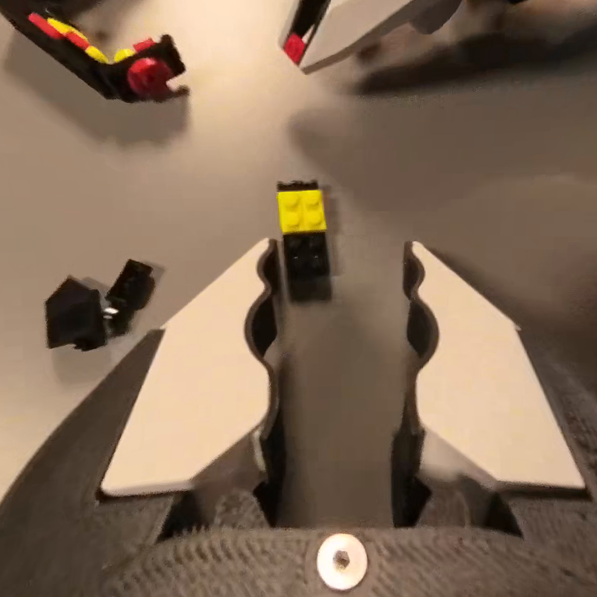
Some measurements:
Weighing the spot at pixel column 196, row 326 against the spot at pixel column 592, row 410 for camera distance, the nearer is the spot at pixel column 592, row 410.
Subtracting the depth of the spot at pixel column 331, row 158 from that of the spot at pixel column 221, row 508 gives -0.106 metres.
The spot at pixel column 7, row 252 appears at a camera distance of 0.150 metres.
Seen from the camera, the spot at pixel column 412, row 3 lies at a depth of 0.131 metres.
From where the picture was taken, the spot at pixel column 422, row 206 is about 0.165 metres away.
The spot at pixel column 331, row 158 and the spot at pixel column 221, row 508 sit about 0.142 metres from each other.
